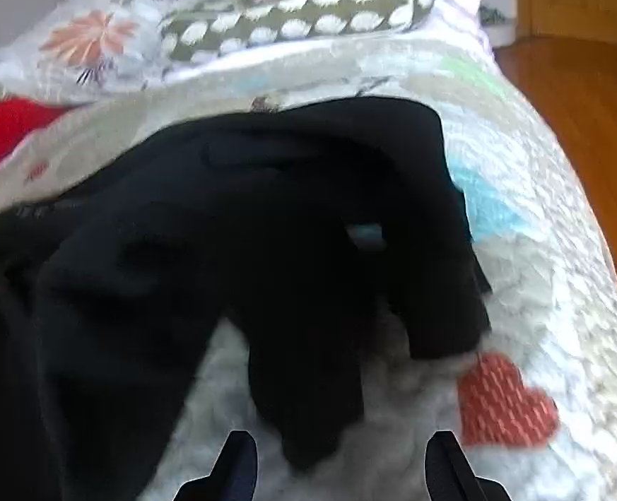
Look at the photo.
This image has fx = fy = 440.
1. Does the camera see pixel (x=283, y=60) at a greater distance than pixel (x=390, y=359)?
Yes
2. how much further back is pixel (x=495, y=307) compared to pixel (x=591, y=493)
Around 0.062 m
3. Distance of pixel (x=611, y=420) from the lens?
Around 0.133 m
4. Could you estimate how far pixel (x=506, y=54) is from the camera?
Around 1.967 m
